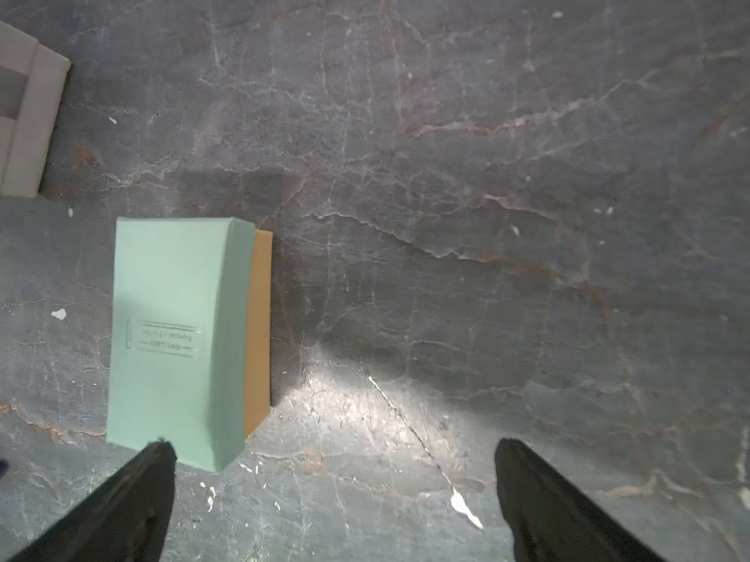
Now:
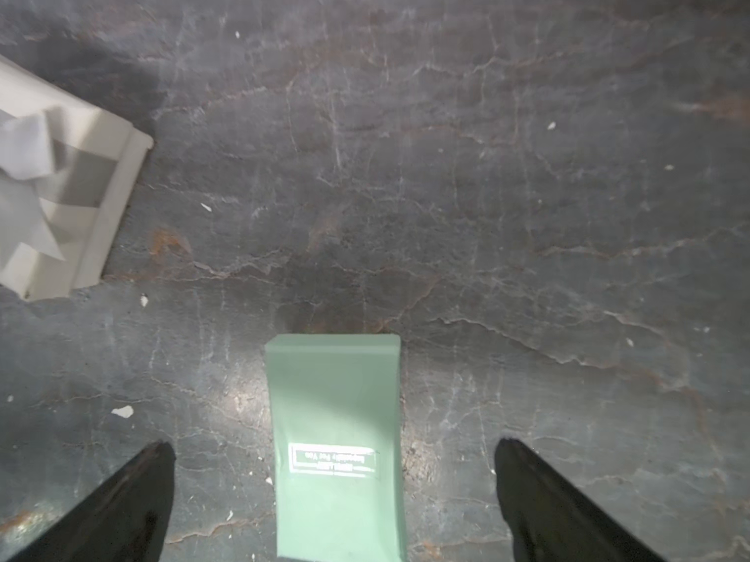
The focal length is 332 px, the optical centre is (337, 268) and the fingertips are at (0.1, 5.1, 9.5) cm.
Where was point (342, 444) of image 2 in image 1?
[172, 321]
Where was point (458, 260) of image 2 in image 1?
[328, 150]
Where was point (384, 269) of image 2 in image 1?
[260, 166]
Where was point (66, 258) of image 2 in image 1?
out of view
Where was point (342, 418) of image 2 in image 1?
[175, 293]
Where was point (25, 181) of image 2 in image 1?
out of view
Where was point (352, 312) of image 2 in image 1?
[234, 212]
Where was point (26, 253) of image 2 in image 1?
out of view
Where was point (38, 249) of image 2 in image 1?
out of view
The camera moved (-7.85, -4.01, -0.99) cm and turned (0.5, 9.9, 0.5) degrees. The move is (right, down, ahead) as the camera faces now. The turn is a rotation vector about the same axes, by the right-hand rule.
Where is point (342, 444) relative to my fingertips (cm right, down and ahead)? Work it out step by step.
Same point in image 1: (172, 321)
Lens distortion: small
Corrected for the turn = (172, 321) rotated by (-0.5, -9.9, -0.5) degrees = (93, 332)
Shift in x = 93 - 342 = -249 px
Pixels from centre = 93 - 337 = -244 px
Depth = (focal length * move right - pixels from centre * move ahead) / shift = (332 * (-7.85) - (-244) * (-0.99)) / (-249) = (-2606.2 - 241.56) / (-249) = -2847.76 / (-249) = 11.4 cm
Right of the camera: about 0.2 cm
Down from the camera: about 5.6 cm
Offset = (right, down, depth) - fingertips = (0.2, 5.6, 11.4) - (0.1, 5.1, 9.5) = (0.1, 0.5, 1.9) cm
Between the fingers? maybe
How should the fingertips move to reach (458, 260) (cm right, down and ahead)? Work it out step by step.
Same point in image 1: (328, 150)
Lens distortion: small
Corrected for the turn = (328, 150) rotated by (-0.5, -9.9, -0.5) degrees = (269, 151)
Shift in x = 269 - 458 = -189 px
Pixels from centre = 269 - 337 = -68 px
Depth = (focal length * move right - pixels from centre * move ahead) / shift = (332 * (-7.85) - (-68) * (-0.99)) / (-189) = (-2606.2 - 67.32) / (-189) = -2673.52 / (-189) = 14.1 cm
Right of the camera = (x - centre x) * depth / focal length = (458 - 337) * 14.1 / 332 = 5.1 cm
Down from the camera = (y - centre y) * depth / focal length = (260 - 268) * 14.1 / 332 = -0.3 cm
Offset = (right, down, depth) - fingertips = (5.1, -0.3, 14.1) - (0.1, 5.1, 9.5) = (5.0, -5.4, 4.6) cm
Between the fingers? no
